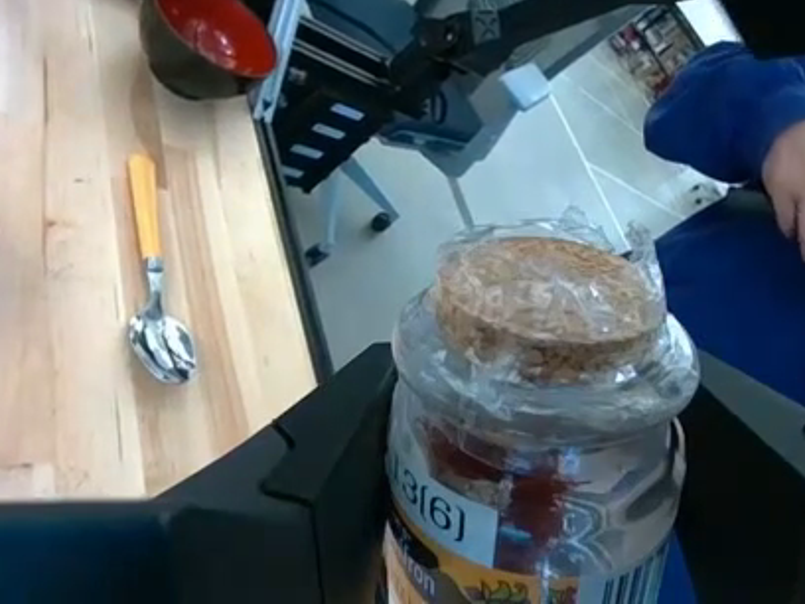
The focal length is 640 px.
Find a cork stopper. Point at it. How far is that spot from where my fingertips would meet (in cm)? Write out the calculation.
Where the fingertips would meet: at (518, 366), depth ~ 11.0 cm
Cork stopper: at (547, 306), depth ~ 7.5 cm
Forward = object depth - fingertip depth = 7.5 - 11.0 = -3.5 cm
Right of the fingertips ~ 0.0 cm
Down from the fingertips ~ -1.3 cm
Distance = sqrt(forward**2 + right**2 + down**2) = sqrt((-3.5)**2 + 0.0**2 + (-1.3)**2) = 3.7 cm
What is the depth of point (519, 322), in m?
0.072
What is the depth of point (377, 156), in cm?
234.6
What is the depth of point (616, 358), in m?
0.071
